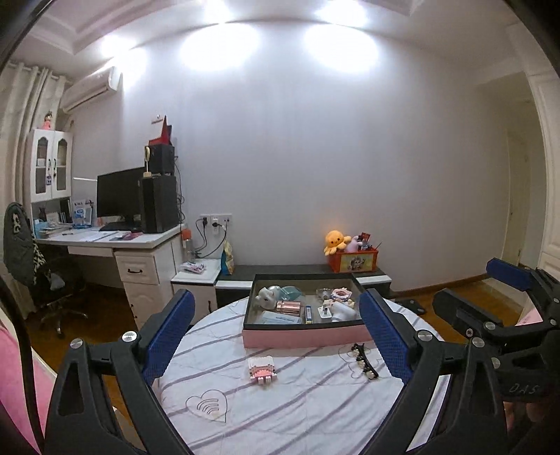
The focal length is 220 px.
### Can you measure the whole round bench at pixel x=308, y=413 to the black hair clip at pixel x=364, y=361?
0.15 meters

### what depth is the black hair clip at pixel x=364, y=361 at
0.31 meters

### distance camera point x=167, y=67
1.27 meters

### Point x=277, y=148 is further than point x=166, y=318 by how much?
1.36 meters

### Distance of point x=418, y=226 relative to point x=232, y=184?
1.58 meters

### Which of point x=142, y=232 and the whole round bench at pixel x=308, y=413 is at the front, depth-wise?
The whole round bench at pixel x=308, y=413

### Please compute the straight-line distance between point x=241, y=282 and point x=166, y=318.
1.28 meters

